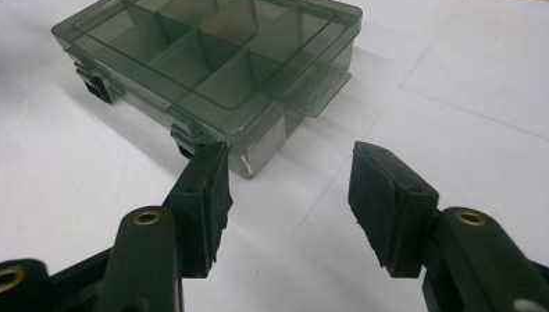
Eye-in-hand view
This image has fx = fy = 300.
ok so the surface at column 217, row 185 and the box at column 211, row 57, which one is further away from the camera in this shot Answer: The box at column 211, row 57
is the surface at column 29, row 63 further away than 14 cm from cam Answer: Yes
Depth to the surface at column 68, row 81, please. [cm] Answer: About 26.5 cm
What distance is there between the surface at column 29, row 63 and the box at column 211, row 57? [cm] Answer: About 19.9 cm
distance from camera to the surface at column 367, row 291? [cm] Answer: About 14.9 cm
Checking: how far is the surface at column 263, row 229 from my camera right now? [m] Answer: About 0.172 m
